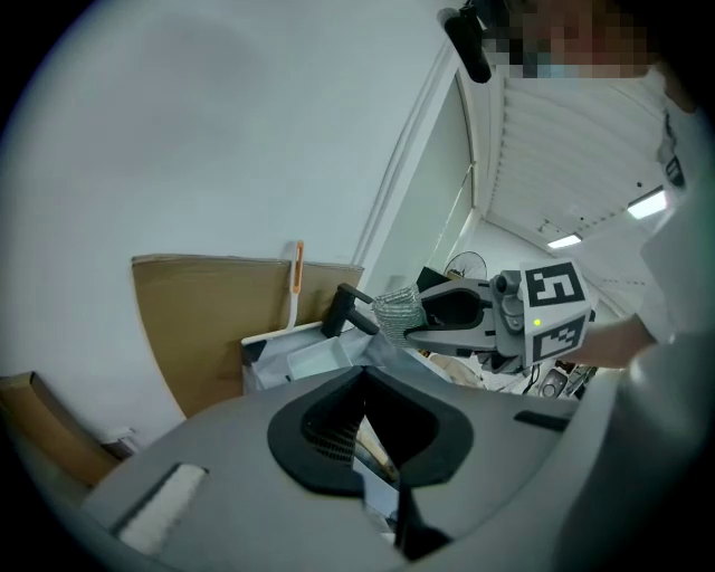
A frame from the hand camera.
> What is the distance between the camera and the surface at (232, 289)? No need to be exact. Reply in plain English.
The picture puts the surface at (232, 289) at a depth of 0.31 m.
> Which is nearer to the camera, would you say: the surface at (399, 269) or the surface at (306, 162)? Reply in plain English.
The nearer to the camera, of the surface at (399, 269) and the surface at (306, 162), is the surface at (306, 162).
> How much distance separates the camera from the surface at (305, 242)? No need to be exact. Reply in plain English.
The camera sees the surface at (305, 242) at a depth of 0.42 m.
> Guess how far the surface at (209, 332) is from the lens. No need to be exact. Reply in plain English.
In this image, the depth of the surface at (209, 332) is roughly 0.30 m.
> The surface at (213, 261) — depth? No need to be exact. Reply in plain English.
The surface at (213, 261) has a depth from the camera of 0.26 m.
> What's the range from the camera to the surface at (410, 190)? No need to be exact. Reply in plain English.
The surface at (410, 190) is at a depth of 1.00 m.
